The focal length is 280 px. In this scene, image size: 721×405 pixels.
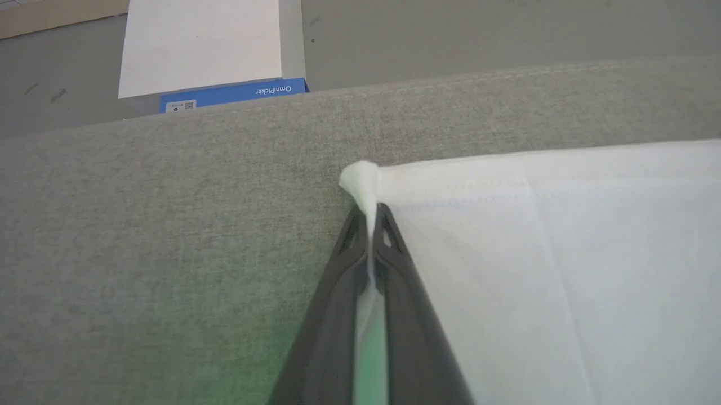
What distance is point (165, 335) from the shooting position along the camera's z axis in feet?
0.27

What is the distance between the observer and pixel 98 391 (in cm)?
8.1

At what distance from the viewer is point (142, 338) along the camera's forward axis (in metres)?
0.08

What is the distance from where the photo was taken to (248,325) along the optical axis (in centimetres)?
8.3

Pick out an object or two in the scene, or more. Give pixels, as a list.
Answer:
- floor (450, 34)

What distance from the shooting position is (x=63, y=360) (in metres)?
0.08

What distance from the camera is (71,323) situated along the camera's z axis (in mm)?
87

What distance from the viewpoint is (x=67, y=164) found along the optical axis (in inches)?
4.30

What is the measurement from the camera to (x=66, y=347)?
8.5 centimetres
